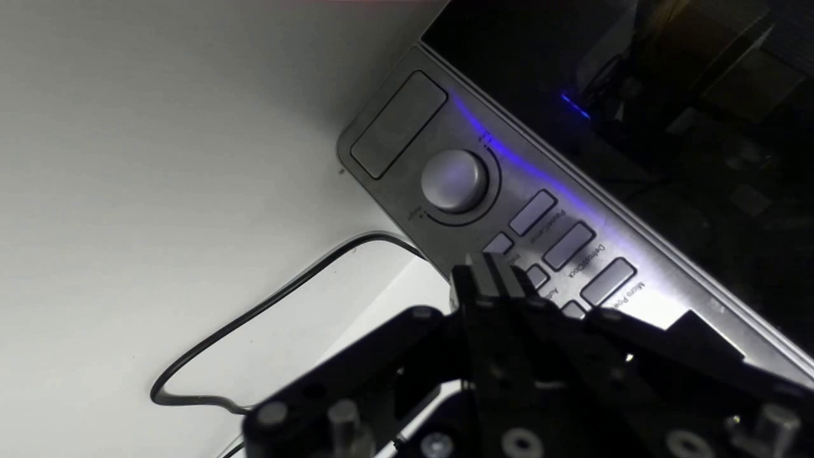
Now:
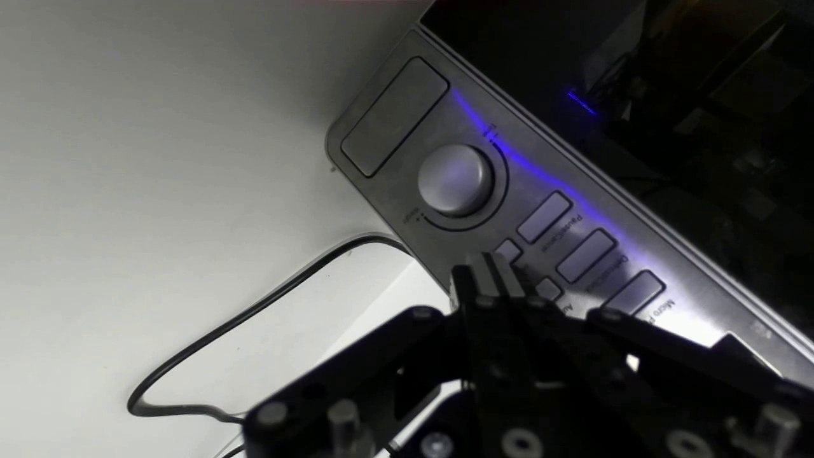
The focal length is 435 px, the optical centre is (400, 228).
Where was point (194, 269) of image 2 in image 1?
[216, 264]
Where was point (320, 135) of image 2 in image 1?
[330, 141]
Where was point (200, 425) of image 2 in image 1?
[212, 416]
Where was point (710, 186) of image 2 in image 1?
[674, 183]
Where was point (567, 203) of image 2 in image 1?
[552, 200]
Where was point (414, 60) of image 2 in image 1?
[416, 74]
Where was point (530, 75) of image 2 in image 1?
[519, 87]
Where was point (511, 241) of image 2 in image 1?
[504, 234]
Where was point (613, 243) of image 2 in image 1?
[592, 234]
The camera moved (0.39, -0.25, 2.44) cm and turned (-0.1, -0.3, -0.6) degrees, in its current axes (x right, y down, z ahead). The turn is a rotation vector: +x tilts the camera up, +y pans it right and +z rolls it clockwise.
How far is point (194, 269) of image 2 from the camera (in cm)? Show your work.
Same point in image 1: (216, 264)
Lens distortion: small
Without the rotation = (216, 264) rotated by (0.1, 0.3, 0.6) degrees = (218, 261)
Parallax in x = 218 - 194 = 24 px
Pixels from centre = 218 - 400 = -182 px
Depth = (focal length * move right - pixels from centre * move ahead) / parallax = (435 * 0.39 - (-182) * 2.44) / 24 = (169.65 - (-444.08)) / 24 = 613.73 / 24 = 25.6 cm
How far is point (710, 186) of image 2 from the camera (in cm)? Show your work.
Same point in image 1: (674, 183)
Lens distortion: small
Without the rotation = (674, 183) rotated by (0.1, 0.3, 0.6) degrees = (678, 185)
Parallax in x = 678 - 710 = -32 px
Pixels from centre = 678 - 400 = 278 px
Depth = (focal length * move right - pixels from centre * move ahead) / parallax = (435 * 0.39 - 278 * 2.44) / (-32) = (169.65 - 678.32) / (-32) = -508.67 / (-32) = 15.9 cm
